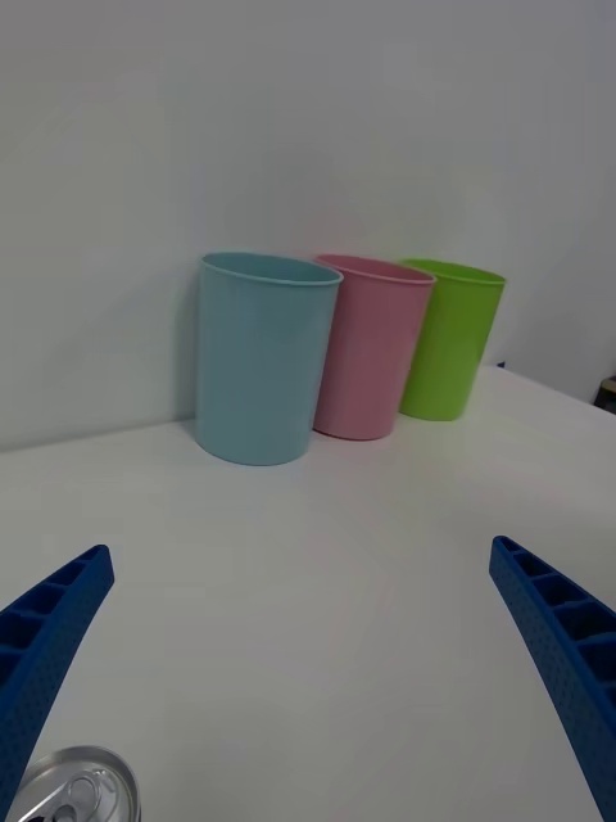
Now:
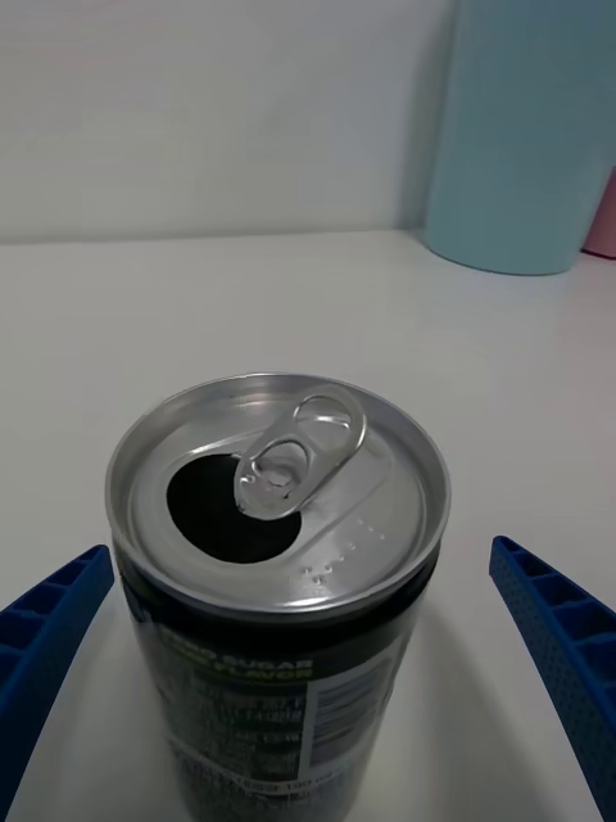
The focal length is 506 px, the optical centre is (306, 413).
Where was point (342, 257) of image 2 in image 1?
[128, 464]
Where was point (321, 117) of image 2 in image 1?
[101, 353]
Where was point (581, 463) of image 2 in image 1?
[291, 650]
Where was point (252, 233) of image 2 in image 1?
[45, 443]
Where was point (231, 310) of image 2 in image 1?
[30, 546]
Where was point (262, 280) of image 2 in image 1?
[57, 504]
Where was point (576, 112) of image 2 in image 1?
[285, 366]
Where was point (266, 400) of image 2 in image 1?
[55, 771]
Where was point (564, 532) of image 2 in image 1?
[274, 715]
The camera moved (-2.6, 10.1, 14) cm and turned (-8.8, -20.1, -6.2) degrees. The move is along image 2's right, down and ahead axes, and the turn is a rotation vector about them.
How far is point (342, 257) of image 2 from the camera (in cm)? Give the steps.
In image 1: (128, 464)
Lens distortion: small
Without the rotation = (128, 464) rotated by (8.8, 20.1, 6.2) degrees = (312, 376)
Shift in y = 376 - 257 = 119 px
Pixels from centre = 376 - 413 = -37 px
Depth = (focal length * move down - pixels from centre * move ahead) / shift = (506 * 10.1 - (-37) * 14) / 119 = (5110.6 - (-518)) / 119 = 5628.6 / 119 = 47.3 cm
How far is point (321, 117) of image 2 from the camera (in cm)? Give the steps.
In image 1: (101, 353)
Lens distortion: small
Without the rotation = (101, 353) rotated by (8.8, 20.1, 6.2) degrees = (297, 267)
Shift in y = 267 - 117 = 150 px
Pixels from centre = 267 - 413 = -146 px
Depth = (focal length * move down - pixels from centre * move ahead) / shift = (506 * 10.1 - (-146) * 14) / 150 = (5110.6 - (-2044)) / 150 = 7154.6 / 150 = 47.7 cm
